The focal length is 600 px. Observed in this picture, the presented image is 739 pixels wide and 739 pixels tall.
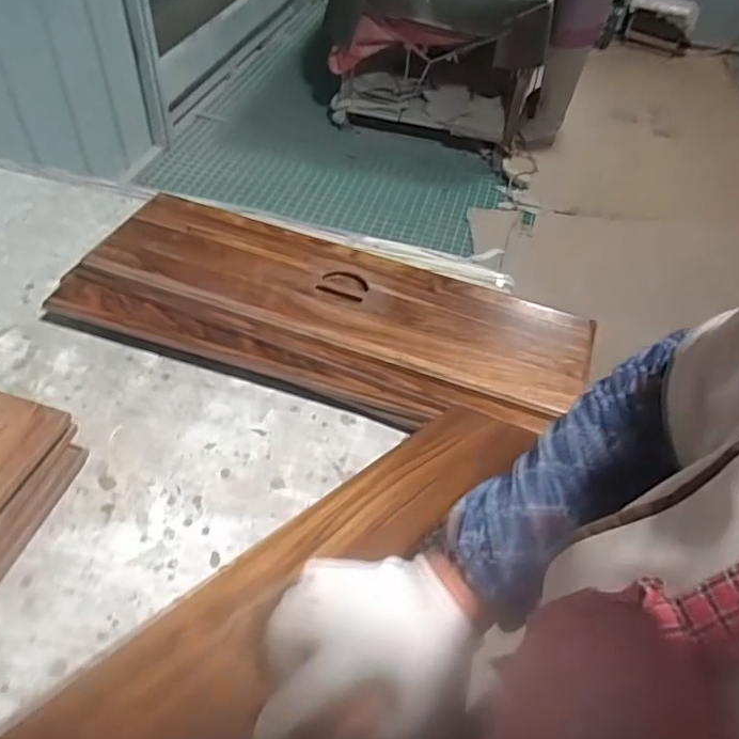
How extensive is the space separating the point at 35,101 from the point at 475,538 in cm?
199.6

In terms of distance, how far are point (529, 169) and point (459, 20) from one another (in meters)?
0.728

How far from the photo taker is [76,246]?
0.904 m

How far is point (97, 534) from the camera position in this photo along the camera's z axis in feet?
2.050

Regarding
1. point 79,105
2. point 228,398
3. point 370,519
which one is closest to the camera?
point 370,519

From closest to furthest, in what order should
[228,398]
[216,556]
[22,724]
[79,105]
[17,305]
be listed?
[22,724], [216,556], [228,398], [17,305], [79,105]

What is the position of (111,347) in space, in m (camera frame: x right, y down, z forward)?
(-0.335, -0.028, 0.790)

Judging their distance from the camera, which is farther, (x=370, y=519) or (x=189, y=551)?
(x=189, y=551)

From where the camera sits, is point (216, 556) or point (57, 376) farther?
point (57, 376)

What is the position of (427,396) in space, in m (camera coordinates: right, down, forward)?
(0.068, 0.032, 0.700)

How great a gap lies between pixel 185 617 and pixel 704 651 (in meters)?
0.355

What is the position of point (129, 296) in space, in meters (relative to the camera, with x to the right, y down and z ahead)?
(-0.309, -0.094, 0.784)

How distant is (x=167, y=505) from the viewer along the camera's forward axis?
657 mm

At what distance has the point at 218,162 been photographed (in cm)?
240.3

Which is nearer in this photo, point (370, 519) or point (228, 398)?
point (370, 519)

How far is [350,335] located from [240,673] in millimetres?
403

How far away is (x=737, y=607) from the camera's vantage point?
7.76 inches

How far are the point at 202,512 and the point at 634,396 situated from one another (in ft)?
1.512

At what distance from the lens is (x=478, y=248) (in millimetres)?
2347

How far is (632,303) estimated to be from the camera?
2.354 meters

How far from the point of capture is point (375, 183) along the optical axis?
7.607 ft

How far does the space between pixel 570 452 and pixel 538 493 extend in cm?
3.5

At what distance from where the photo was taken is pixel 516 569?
1.228 ft
